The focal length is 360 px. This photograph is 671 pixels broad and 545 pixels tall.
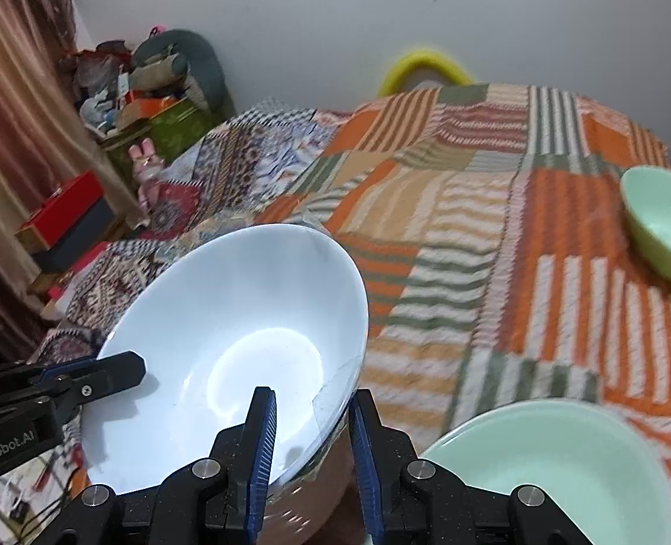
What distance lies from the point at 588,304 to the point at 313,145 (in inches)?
28.20

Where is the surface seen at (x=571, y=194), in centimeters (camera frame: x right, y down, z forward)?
(24.9, -8.8, 32.3)

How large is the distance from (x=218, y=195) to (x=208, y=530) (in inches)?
36.51

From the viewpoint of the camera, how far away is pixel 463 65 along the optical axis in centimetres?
125.4

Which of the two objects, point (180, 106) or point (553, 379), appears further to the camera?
point (180, 106)

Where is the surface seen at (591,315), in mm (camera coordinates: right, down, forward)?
(187, 25, 217)

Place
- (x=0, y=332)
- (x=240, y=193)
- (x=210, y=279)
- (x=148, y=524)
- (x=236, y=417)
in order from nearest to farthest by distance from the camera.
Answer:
(x=148, y=524) → (x=236, y=417) → (x=210, y=279) → (x=240, y=193) → (x=0, y=332)

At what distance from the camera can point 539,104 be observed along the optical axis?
23.08 inches

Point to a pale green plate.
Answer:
[554, 487]

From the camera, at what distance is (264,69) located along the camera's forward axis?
149.7 centimetres

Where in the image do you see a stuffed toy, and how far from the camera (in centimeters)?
(148, 163), 92.0 centimeters

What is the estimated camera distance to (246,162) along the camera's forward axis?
911 millimetres

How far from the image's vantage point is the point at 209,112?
4.968 ft

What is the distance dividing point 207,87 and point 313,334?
1647 mm

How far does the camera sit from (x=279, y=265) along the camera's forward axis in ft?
0.59

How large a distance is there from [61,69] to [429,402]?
2235mm

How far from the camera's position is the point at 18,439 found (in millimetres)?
79

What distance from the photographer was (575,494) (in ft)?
0.48

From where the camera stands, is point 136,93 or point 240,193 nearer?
point 240,193
